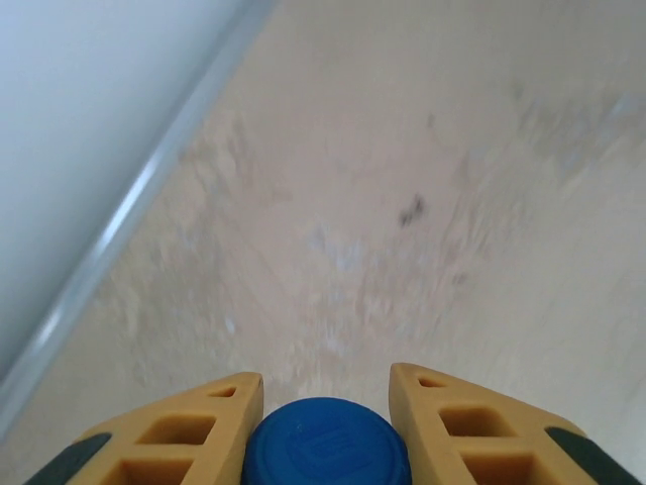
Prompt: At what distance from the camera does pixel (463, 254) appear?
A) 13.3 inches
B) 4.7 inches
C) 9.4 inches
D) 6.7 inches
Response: A

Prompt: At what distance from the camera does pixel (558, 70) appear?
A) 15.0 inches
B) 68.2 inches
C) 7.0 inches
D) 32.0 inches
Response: A

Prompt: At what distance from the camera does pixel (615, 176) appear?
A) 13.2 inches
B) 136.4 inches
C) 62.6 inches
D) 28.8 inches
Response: A

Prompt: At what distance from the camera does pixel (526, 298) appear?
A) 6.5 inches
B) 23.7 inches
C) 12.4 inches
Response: C

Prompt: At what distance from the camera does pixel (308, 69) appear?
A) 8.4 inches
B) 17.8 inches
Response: B

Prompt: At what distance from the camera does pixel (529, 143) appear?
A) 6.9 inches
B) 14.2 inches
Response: B

